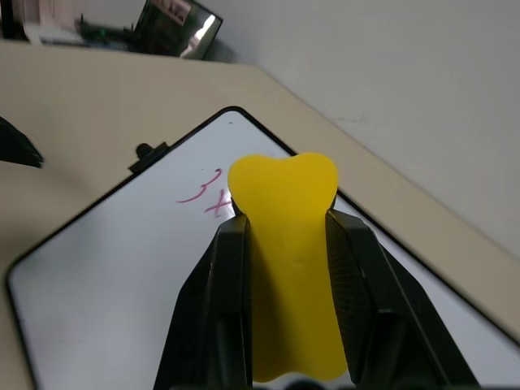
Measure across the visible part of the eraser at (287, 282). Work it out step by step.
True span ~ 6.4 cm
Edges: (282, 158), (292, 371)
Span in the image = sqrt((292 - 282)**2 + (371 - 158)**2) = 213 px
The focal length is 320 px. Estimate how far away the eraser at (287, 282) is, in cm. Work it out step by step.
Depth = focal length * true span / span in the image = 320 * 6.4 / 213 = 9.6 cm
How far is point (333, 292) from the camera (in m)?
0.091
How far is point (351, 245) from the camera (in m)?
0.074
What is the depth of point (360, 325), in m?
0.068
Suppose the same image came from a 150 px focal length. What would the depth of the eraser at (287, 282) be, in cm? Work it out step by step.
Depth = focal length * true span / span in the image = 150 * 6.4 / 213 = 4.5 cm
